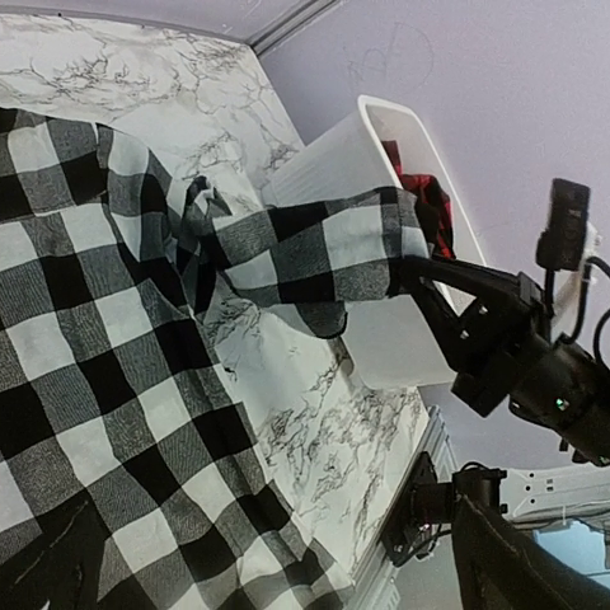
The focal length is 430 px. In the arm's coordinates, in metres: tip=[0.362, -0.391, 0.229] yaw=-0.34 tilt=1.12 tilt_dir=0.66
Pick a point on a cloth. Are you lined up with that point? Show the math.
Cloth: pixel (41, 272)
Where the gripper would land, going straight down: (35, 498)
Offset right in the picture ≈ -0.018 m
Offset up in the picture ≈ 0.150 m
Picture right, in the arm's axes = (cos(yaw), sin(yaw)) = (cos(-0.34), sin(-0.34)) = (0.943, -0.333)
Picture up, in the arm's axes = (-sin(yaw), cos(yaw)) = (0.333, 0.943)
Move = offset right * picture right + offset up * picture up = -0.018 * (0.943, -0.333) + 0.150 * (0.333, 0.943) = (0.033, 0.147) m
New position = tip + move = (0.362, -0.391) + (0.033, 0.147) = (0.395, -0.244) m
Distance to move = sqrt(0.033^2 + 0.147^2) = 0.151 m
Lined up (within 0.02 m)? 0.151 >= 0.02, so no
